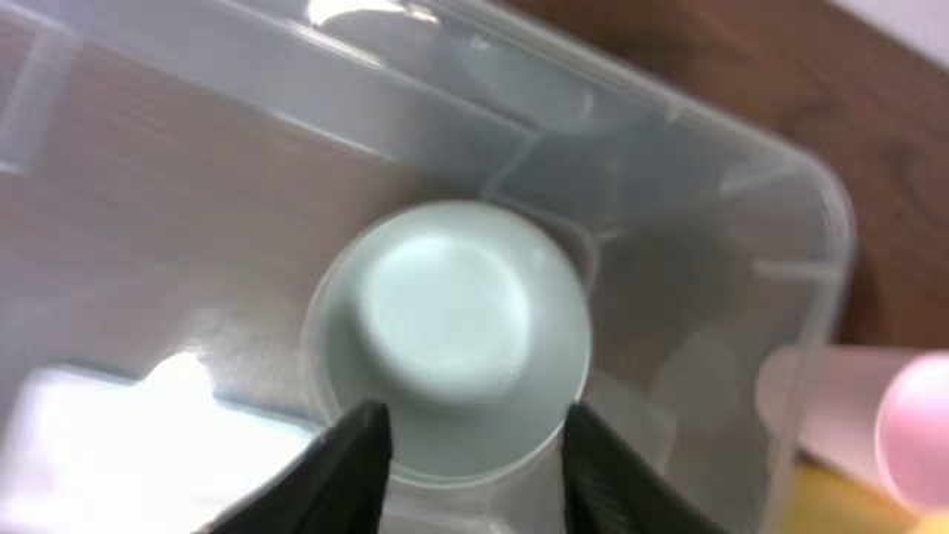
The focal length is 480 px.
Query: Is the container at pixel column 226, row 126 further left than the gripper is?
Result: yes
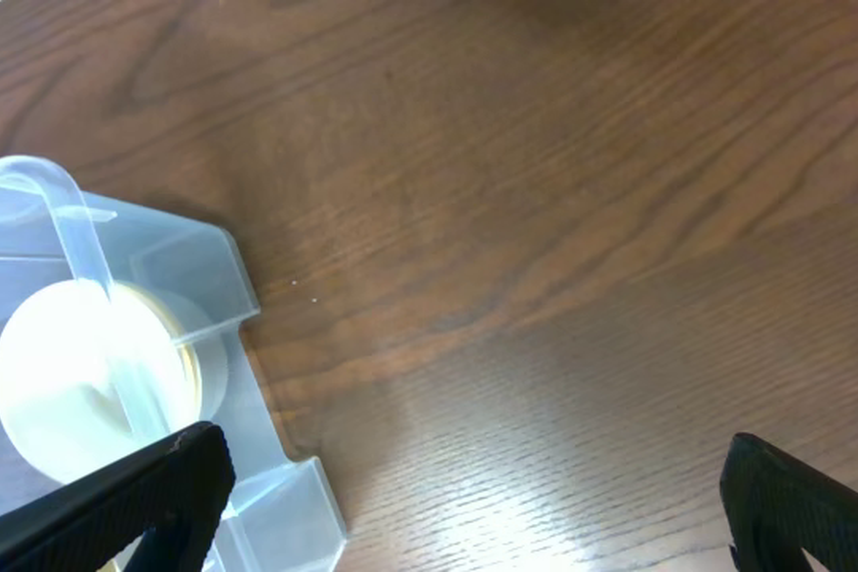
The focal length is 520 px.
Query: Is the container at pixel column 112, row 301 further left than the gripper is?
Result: yes
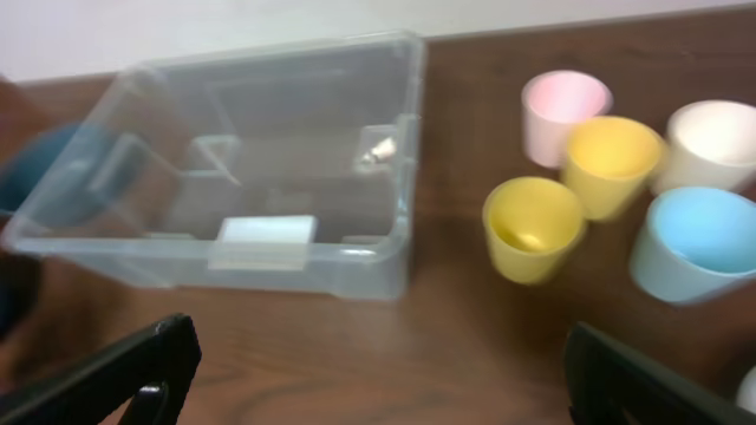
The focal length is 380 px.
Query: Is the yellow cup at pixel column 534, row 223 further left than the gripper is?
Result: no
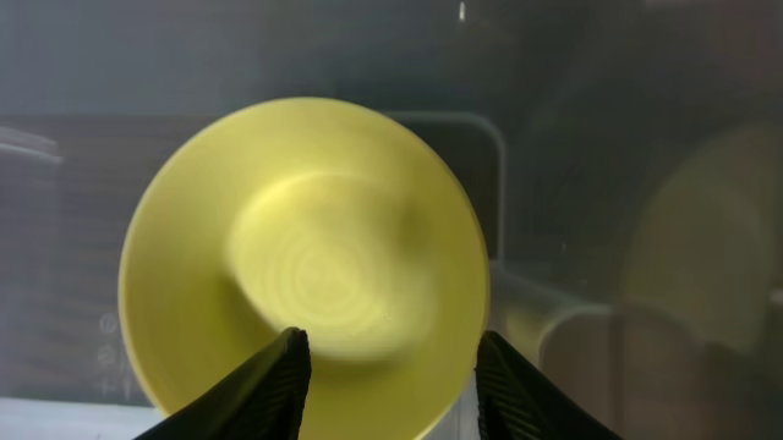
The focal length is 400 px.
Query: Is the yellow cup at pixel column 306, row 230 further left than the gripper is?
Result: yes
